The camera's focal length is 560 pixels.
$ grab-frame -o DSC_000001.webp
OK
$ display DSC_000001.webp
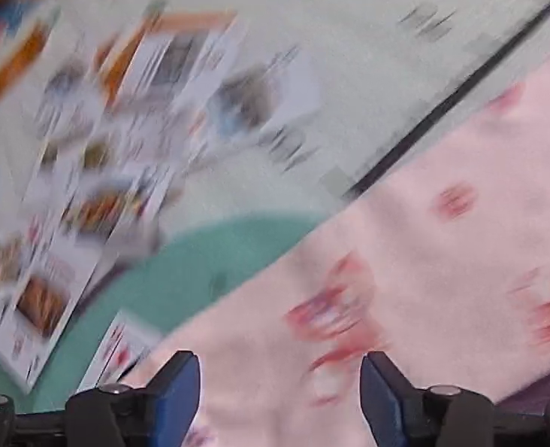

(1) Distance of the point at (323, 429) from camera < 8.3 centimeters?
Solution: Nope.
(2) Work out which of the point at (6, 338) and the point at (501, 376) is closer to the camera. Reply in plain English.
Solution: The nearer one is the point at (501, 376).
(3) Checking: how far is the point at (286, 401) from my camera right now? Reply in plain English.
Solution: Approximately 21.2 centimeters.
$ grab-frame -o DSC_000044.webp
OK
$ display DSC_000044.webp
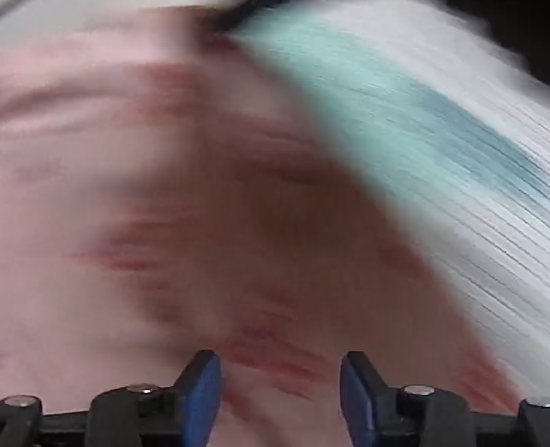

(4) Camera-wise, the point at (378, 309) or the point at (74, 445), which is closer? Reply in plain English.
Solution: The point at (74, 445) is nearer the lens.
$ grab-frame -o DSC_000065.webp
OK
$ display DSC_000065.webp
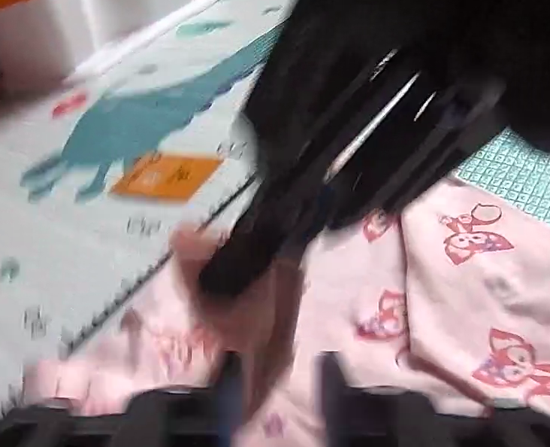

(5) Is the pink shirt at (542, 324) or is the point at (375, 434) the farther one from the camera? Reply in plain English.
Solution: the pink shirt at (542, 324)
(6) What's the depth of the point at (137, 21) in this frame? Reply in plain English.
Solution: About 75.4 centimeters from the camera.
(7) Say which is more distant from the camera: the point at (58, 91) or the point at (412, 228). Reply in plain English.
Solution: I think the point at (58, 91).
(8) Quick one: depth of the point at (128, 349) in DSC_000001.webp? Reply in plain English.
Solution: About 26.1 centimeters from the camera.
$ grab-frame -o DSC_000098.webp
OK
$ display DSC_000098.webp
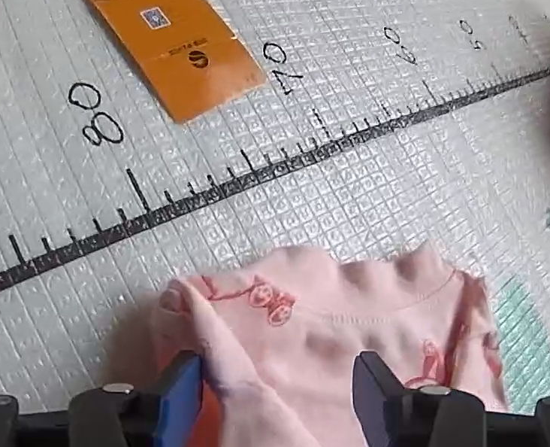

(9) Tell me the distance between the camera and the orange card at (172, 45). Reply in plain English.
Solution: It's roughly 23.3 centimeters from the lens.
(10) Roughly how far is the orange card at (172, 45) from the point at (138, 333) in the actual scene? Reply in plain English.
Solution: Somewhere around 12.5 centimeters.
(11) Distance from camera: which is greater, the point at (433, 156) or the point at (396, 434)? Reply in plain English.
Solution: The point at (433, 156) is the farther one.
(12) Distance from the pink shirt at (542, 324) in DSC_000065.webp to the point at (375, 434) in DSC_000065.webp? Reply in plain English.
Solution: roughly 18.2 centimeters
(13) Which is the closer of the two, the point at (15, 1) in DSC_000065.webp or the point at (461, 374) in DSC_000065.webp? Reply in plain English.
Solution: The point at (461, 374) in DSC_000065.webp is closer.
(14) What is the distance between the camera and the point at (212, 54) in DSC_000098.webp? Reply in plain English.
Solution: Its depth is about 24.4 centimeters.
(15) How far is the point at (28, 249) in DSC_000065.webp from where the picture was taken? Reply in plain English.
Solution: It's roughly 41.4 centimeters from the lens.
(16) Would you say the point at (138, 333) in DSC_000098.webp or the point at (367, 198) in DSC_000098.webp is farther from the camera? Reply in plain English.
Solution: The point at (367, 198) in DSC_000098.webp, I'd say.
